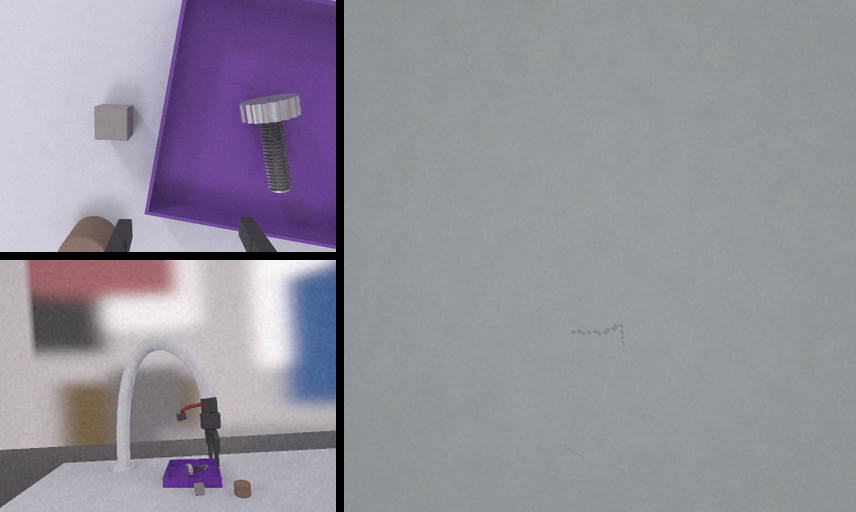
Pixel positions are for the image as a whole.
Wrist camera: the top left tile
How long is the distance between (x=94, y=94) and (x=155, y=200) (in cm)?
12.2

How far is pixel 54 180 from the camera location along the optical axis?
248 millimetres

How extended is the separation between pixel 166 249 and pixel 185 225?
0.036m

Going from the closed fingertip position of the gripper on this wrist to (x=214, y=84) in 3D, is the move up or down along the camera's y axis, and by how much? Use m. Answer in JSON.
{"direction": "up", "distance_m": 0.112}

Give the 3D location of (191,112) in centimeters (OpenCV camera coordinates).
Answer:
(2.3, -1.3, 22.8)

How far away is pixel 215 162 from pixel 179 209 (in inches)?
2.27

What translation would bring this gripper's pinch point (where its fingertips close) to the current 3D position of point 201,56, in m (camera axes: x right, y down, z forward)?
(0.018, -0.138, 0.049)

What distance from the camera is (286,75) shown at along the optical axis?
21.9 cm

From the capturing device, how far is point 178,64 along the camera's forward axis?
0.722ft

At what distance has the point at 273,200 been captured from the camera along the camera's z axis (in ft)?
0.791

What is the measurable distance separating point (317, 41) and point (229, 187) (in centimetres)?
16.0

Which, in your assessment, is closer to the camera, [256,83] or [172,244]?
[256,83]

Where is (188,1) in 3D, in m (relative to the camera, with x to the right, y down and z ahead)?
(0.019, -0.111, 0.210)

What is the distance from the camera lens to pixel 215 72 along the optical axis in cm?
22.1

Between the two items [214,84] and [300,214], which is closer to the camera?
[214,84]

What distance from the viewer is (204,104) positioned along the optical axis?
226 millimetres

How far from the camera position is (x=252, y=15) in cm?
21.1

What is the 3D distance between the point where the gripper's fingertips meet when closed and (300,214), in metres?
0.146

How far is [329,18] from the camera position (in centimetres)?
20.7

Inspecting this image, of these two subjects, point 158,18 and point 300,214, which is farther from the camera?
point 300,214

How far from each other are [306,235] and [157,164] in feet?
0.510

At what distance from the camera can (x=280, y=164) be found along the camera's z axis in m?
0.200

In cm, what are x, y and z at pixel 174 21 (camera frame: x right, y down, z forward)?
(0.7, -9.7, 21.7)

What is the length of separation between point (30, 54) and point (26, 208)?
16.2cm

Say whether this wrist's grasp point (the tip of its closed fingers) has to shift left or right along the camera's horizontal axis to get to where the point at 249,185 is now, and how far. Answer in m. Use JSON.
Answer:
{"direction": "right", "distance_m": 0.070}
